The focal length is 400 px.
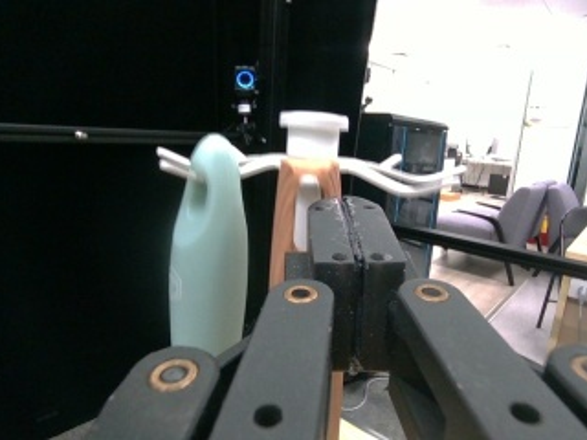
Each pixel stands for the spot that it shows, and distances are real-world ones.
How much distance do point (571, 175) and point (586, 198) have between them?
2.131 feet

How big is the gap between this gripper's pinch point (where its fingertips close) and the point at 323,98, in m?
1.265

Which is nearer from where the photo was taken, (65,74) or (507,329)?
(65,74)

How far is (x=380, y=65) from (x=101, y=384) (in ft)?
13.259

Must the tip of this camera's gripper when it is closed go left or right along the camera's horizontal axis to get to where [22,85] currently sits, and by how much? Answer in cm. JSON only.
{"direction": "left", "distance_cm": 61.9}

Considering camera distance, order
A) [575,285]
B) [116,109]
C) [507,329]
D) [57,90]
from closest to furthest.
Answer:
[57,90], [116,109], [575,285], [507,329]

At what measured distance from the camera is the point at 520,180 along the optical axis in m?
4.213

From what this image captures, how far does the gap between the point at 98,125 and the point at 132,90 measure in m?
0.137

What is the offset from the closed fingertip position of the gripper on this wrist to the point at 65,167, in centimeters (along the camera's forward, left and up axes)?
(91.8, 58.5, 13.7)

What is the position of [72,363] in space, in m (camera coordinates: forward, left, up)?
(1.157, 0.620, -0.406)

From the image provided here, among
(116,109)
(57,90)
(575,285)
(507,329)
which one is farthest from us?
(507,329)

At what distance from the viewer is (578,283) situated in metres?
1.213

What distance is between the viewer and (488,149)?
14.594ft

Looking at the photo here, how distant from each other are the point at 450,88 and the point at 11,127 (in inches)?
183.50

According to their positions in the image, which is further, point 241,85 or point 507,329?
point 507,329

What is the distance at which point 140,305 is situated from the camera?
126.1 cm

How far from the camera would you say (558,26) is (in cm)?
373.5

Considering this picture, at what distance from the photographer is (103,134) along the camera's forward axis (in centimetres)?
103.0

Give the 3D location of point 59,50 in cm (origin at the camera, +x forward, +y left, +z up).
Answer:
(96.6, 54.8, 39.9)

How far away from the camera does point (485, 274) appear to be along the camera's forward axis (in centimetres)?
311.6

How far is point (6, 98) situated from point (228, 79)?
1.942 feet

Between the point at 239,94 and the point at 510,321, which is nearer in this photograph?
the point at 239,94

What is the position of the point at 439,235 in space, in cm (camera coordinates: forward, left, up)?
(110.3, -41.3, -4.4)

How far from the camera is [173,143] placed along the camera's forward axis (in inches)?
46.54

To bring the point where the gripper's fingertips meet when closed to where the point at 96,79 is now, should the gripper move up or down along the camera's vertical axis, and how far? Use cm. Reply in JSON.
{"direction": "up", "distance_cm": 36.0}

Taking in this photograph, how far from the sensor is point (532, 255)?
0.958 m

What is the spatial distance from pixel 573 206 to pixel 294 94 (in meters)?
2.579
